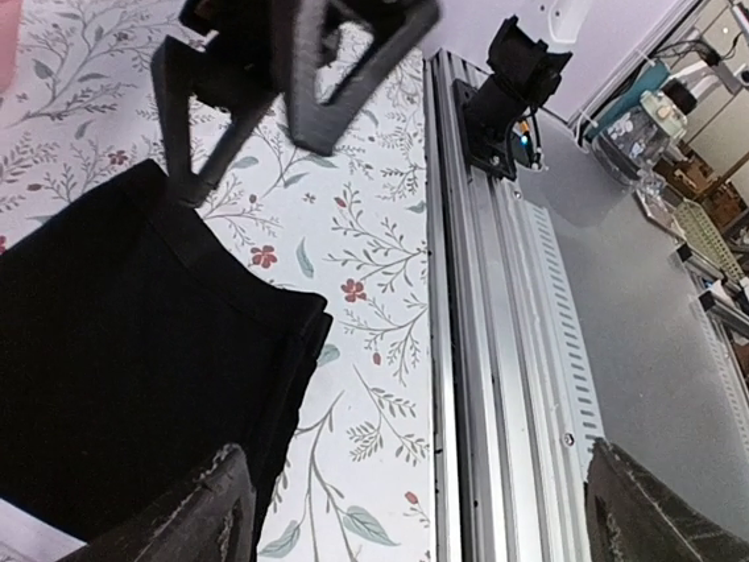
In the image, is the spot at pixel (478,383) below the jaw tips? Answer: No.
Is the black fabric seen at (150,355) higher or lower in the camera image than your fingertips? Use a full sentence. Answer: In the camera image, the black fabric seen at (150,355) appears higher than the fingertips.
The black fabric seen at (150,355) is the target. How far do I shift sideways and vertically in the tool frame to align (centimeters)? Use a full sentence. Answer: To line the gripper up with the black fabric seen at (150,355) in its own frame, it should move 13.2 cm left and 4.4 cm down.
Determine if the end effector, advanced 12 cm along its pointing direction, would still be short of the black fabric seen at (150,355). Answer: no
